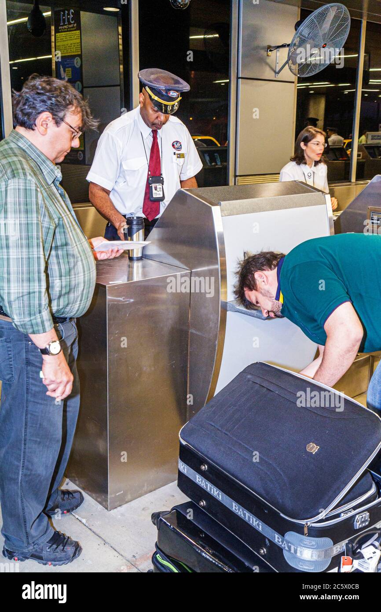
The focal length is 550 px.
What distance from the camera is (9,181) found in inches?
60.6

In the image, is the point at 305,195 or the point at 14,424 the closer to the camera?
the point at 14,424

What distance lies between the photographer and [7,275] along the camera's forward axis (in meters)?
1.56

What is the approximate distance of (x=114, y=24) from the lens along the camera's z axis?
4.16 meters

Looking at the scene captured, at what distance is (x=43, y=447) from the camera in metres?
1.83

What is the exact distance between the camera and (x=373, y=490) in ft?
4.28

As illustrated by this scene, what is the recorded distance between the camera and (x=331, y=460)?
1.25 meters

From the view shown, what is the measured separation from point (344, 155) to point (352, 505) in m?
5.82

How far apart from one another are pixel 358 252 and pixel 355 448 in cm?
70

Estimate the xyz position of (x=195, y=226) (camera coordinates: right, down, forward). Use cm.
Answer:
(2, -30, 211)

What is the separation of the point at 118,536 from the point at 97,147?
1.81 meters

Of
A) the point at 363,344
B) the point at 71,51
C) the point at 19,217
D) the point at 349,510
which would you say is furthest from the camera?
the point at 71,51

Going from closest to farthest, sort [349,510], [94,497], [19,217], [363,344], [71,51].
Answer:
[349,510]
[19,217]
[363,344]
[94,497]
[71,51]

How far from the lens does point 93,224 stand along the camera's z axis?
425cm

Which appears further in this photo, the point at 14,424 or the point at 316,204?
the point at 316,204

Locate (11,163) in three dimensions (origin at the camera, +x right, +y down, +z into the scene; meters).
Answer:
(-0.51, -0.41, 1.57)

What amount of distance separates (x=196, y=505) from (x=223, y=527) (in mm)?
103

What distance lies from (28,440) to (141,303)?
0.64m

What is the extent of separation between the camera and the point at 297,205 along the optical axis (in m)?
2.31

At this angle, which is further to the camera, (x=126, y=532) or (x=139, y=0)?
(x=139, y=0)

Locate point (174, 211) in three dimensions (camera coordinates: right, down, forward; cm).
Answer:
(-6, -38, 220)

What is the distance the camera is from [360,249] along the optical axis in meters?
1.74

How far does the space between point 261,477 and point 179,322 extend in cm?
104
